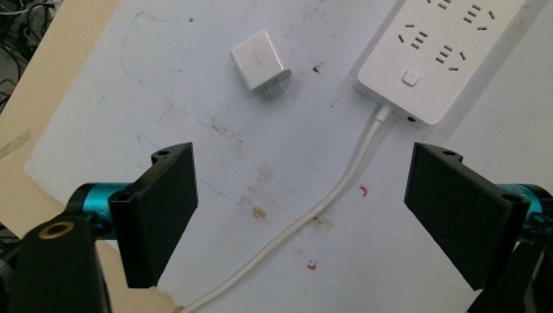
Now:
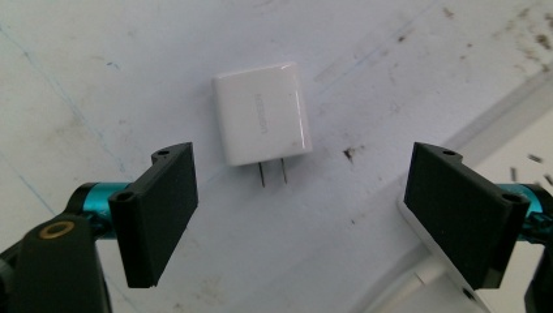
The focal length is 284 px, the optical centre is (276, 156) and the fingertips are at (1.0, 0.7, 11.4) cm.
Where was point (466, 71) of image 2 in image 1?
[366, 0]
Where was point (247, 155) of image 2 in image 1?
[256, 82]
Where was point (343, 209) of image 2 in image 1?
[324, 101]
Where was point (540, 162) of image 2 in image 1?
[413, 26]
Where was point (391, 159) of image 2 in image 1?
[341, 63]
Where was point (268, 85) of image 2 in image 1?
[256, 45]
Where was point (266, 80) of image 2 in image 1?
[254, 42]
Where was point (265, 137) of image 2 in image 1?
[262, 69]
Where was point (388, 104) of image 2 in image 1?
[328, 35]
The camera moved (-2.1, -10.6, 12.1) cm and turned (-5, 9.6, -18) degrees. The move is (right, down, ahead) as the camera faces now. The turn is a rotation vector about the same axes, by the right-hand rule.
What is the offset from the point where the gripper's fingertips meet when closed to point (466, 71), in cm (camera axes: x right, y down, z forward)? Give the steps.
Same point in image 1: (366, 0)
Lens distortion: small
With the camera's turn undone = (366, 0) rotated by (5, -9.6, 18) degrees = (366, 4)
Shift in x = 366 - 466 = -100 px
Pixels from centre = 366 - 276 = 90 px
Depth = (focal length · move right - pixels from centre · move ahead) / shift = (284 · (-2.1) - 90 · 12.1) / (-100) = (-596.4 - 1089) / (-100) = -1685.4 / (-100) = 16.9 cm
Right of the camera ≈ 11.4 cm
Down from the camera ≈ -5.2 cm
Offset = (right, down, depth) - fingertips = (11.4, -5.2, 16.9) - (1.0, 0.7, 11.4) = (10.4, -5.9, 5.5) cm
Would the fingertips close on that exact spot? no
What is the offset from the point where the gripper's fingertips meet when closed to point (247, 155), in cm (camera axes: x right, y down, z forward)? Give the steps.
Same point in image 1: (256, 82)
Lens distortion: small
With the camera's turn undone = (256, 82) rotated by (5, -9.6, 18) degrees = (236, 43)
Shift in y = 43 - 155 = -112 px
Pixels from centre = 43 - 156 = -113 px
Depth = (focal length · move down - pixels from centre · move ahead) / shift = (284 · (-10.6) - (-113) · 12.1) / (-112) = (-3010.4 - (-1367.3)) / (-112) = -1643.1 / (-112) = 14.7 cm
Right of the camera = (x - centre x) · depth / focal length = (247 - 276) · 14.7 / 284 = -1.5 cm
Down from the camera = (y - centre y) · depth / focal length = (155 - 156) · 14.7 / 284 = -0.1 cm
Offset = (right, down, depth) - fingertips = (-1.5, -0.1, 14.7) - (1.0, 0.7, 11.4) = (-2.5, -0.8, 3.3) cm
Would the fingertips close on that exact spot? no
